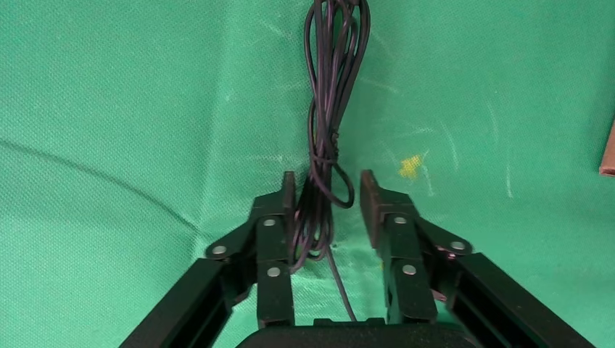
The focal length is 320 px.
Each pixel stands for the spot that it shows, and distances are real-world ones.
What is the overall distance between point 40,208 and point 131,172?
0.043m

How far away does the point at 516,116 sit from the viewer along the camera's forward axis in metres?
0.191

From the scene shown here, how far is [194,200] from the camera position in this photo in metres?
0.159

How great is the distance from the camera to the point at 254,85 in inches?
6.08

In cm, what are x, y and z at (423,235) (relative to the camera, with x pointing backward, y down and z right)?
(-12.2, 2.3, 4.4)

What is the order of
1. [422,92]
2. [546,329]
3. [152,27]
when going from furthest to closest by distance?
[422,92]
[152,27]
[546,329]

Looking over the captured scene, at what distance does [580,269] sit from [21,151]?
345 mm

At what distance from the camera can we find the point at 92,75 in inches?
5.46

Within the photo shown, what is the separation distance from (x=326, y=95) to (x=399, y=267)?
87mm

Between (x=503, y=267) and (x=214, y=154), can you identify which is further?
(x=503, y=267)

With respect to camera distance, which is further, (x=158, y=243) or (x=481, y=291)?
(x=158, y=243)

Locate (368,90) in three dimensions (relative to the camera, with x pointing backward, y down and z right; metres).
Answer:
(-0.168, -0.046, 0.031)

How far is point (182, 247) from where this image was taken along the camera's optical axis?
0.533 ft

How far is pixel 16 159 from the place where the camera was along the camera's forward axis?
0.455 ft

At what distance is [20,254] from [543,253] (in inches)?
12.05

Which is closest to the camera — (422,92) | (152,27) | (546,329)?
(546,329)

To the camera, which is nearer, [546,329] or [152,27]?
[546,329]

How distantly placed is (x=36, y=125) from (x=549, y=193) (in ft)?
0.952

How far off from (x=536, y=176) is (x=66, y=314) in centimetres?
28.1

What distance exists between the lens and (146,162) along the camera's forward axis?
150mm

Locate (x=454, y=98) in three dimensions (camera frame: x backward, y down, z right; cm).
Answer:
(-18.0, -4.5, 8.3)

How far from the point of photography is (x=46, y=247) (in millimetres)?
148

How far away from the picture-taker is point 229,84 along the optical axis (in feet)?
0.498
